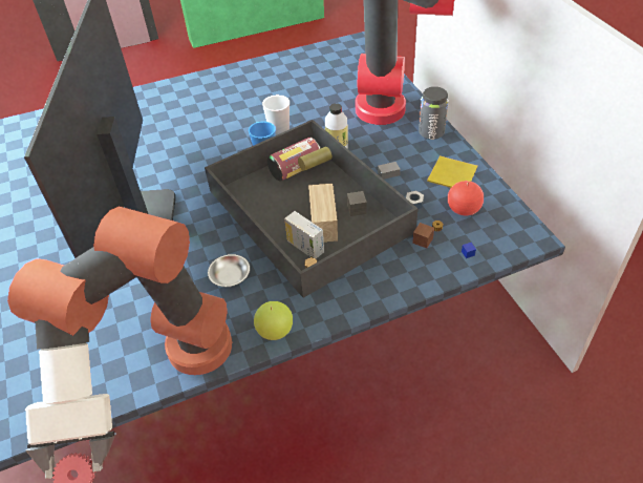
How much is the distance from the cylinder at (315, 159) to pixel (593, 205)?
Answer:
Approximately 0.69 meters.
Farther one, the cylinder at (315, 159) or pixel (551, 313)?
Answer:
Pixel (551, 313).
Between the tile at (451, 172) and the block at (324, 210), how far is it?
Answer:
Approximately 0.36 meters.
Can you tell if the block at (324, 210) is closer to the camera than pixel (422, 135)? Yes or no?
Answer:
Yes.
Need depth of the tile at (451, 172) from the camera.
Answer:
Approximately 1.50 meters.
I need to know which of pixel (60, 468) and pixel (462, 194) is farther from the camera.
Answer:
Pixel (462, 194).
Check whether pixel (59, 480) lies at a greater depth than pixel (593, 205). Yes or no?
Answer:
No.
